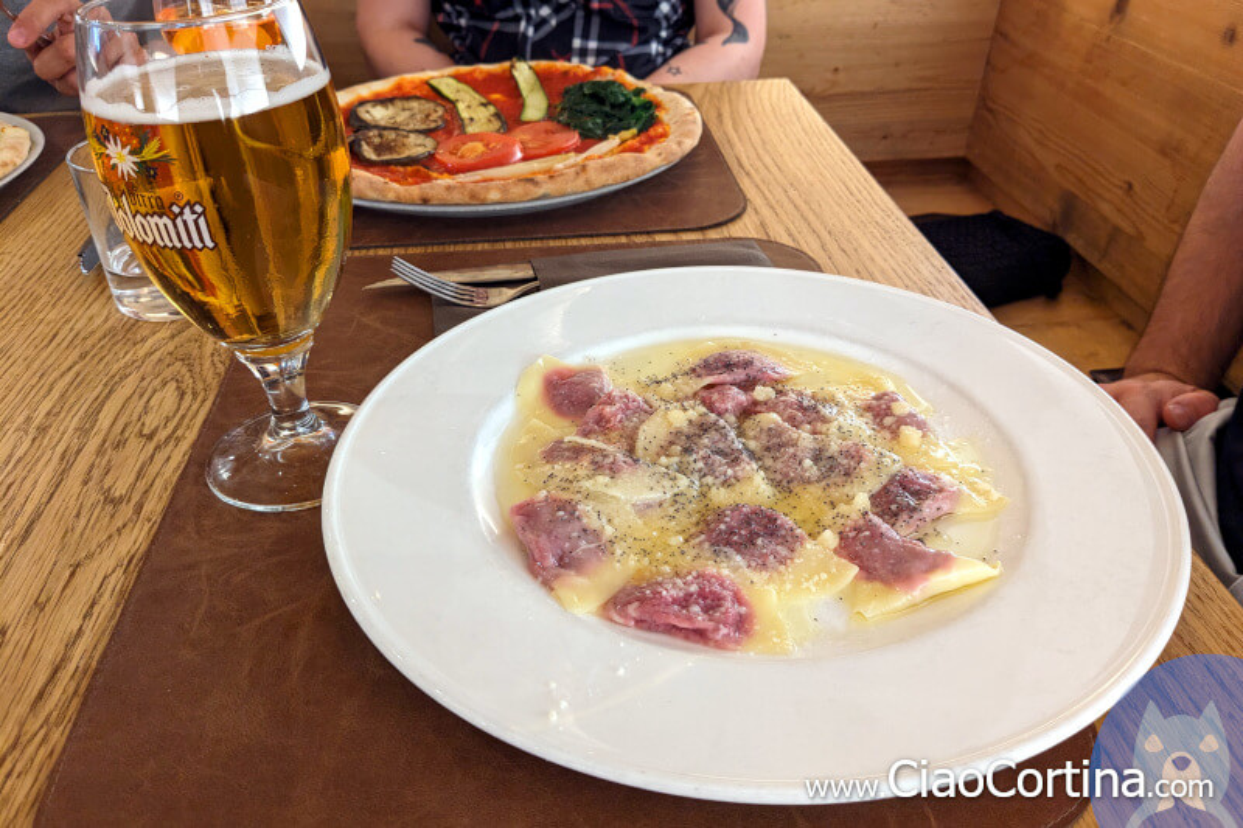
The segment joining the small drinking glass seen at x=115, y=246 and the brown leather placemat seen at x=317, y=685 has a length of 323 millimetres.
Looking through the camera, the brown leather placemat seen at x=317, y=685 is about 405 millimetres away.
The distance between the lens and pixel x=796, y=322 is 558 millimetres.
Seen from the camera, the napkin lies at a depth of 635 millimetres.
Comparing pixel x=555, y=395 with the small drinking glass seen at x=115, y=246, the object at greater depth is the small drinking glass seen at x=115, y=246.
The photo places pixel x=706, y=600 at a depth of 406 millimetres.
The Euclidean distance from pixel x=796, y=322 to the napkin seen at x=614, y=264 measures 123 millimetres.
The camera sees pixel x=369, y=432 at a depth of 463 millimetres.
